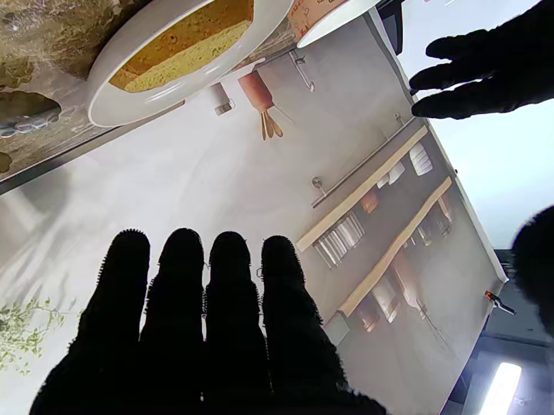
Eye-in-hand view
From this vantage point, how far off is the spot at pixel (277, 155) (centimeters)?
83.5 centimeters
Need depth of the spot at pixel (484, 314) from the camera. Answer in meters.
1.278 meters
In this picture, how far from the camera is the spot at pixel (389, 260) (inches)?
39.9 inches
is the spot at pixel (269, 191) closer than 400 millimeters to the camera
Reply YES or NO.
NO
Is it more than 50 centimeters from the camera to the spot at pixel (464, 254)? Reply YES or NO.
YES
